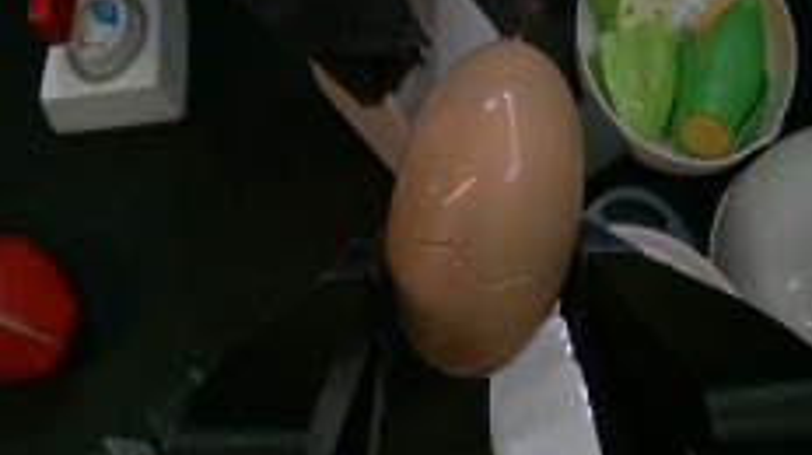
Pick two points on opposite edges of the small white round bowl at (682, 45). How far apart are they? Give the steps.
True span ≈ 11.0 cm
Edges: (579, 45), (796, 45)
Apparent span = 796 - 579 = 217 px
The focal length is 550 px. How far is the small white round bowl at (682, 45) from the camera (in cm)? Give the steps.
Depth = focal length × true span / apparent span = 550 × 11.0 / 217 = 27.9 cm
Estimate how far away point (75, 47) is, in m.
0.293
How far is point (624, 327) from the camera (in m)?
0.098
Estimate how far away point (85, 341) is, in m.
0.282
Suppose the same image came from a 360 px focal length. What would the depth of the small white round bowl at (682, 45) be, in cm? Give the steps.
Depth = focal length × true span / apparent span = 360 × 11.0 / 217 = 18.2 cm
